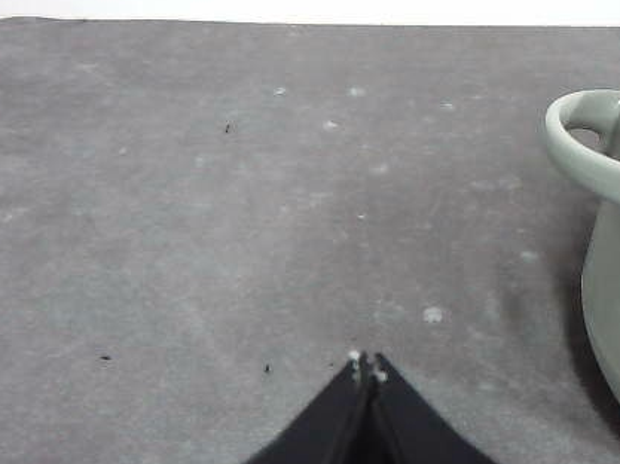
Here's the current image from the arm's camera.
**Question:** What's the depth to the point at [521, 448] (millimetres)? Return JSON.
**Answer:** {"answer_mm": 254}

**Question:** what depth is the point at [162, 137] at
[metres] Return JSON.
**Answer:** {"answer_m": 0.504}

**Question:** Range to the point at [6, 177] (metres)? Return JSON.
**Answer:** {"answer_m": 0.459}

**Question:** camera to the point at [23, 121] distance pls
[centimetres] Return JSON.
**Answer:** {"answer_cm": 53.6}

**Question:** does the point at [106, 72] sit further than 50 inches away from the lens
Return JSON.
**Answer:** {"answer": false}

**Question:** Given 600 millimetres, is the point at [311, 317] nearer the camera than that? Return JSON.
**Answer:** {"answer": true}

